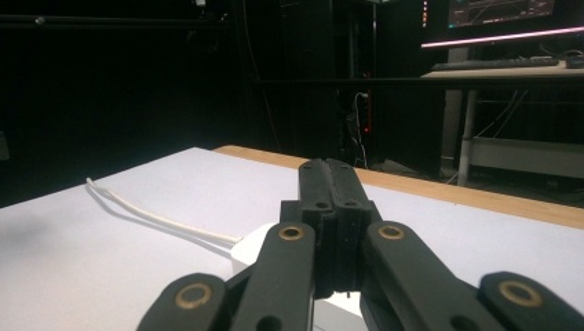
Query: Find which of the surface at <583, 123> and the surface at <90, 218> lies farther from the camera.
Result: the surface at <583, 123>
Query: Any idea how far the surface at <307, 53> is from the surface at <583, 123> in feet?
Result: around 4.4 feet
Query: Verify: the surface at <400, 240> has smaller depth from the camera than the surface at <383, 61>.
Result: yep
Query: Which one's nearer, the surface at <339, 215> or the surface at <307, 53>?
Result: the surface at <339, 215>
Query: What's the depth of the surface at <532, 186> in this frame in feet?
Result: around 4.7 feet
Query: Roughly how far is the surface at <90, 218> from the surface at <339, 215> in the actual scene in feet?
Result: around 1.6 feet
Query: Calculate the distance from the surface at <400, 240> to the surface at <383, 61>. Give it in feet.
Result: around 5.7 feet
